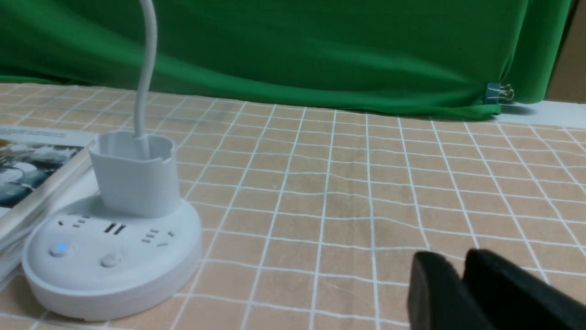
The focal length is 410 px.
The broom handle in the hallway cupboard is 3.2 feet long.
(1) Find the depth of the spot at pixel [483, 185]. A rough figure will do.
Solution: 49 cm.
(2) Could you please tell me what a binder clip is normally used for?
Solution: A binder clip is normally used to hold sheets of paper or other thin materials together.
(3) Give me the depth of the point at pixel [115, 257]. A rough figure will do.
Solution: 31 cm.
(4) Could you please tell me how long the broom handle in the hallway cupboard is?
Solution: The broom handle is 3.2 feet long.
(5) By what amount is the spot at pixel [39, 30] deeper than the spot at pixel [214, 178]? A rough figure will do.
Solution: 16 cm.
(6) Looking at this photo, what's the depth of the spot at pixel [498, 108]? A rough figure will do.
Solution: 62 cm.
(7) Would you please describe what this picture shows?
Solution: The picture shows a tan tiled surface with a white round-based device on the left, a printed picture partly visible behind it, a green cloth held by a clip along the back, and a blurry dark shape at the lower right.
